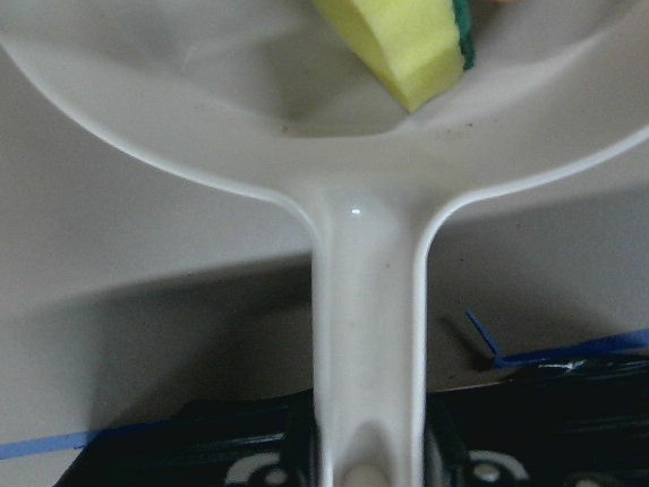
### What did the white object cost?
Unknown

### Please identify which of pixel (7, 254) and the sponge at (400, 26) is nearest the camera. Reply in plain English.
Of pixel (7, 254) and the sponge at (400, 26), the lower depth value goes to the sponge at (400, 26).

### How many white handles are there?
Just one

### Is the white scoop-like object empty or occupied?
Occupied

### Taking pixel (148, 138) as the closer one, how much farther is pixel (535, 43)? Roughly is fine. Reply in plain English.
The offset in depth of pixel (535, 43) relative to pixel (148, 138) is 3 cm.

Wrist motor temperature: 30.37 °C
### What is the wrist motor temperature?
The wrist motor temperature is 30.37 °C.

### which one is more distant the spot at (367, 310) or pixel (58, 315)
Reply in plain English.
Of the pair the spot at (367, 310) and pixel (58, 315), the one farther out is pixel (58, 315).

